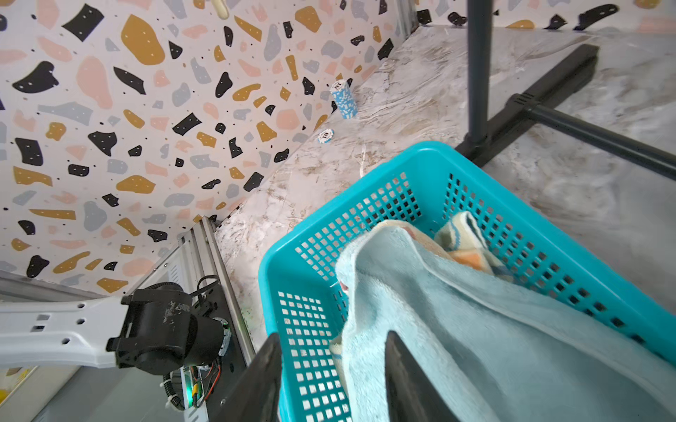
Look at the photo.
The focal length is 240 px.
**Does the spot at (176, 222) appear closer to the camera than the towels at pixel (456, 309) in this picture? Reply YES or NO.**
NO

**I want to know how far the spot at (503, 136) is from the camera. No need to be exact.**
~324 mm

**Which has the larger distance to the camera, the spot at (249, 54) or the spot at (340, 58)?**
the spot at (340, 58)

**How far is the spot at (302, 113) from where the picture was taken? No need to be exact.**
~614 mm

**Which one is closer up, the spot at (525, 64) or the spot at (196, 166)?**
the spot at (525, 64)

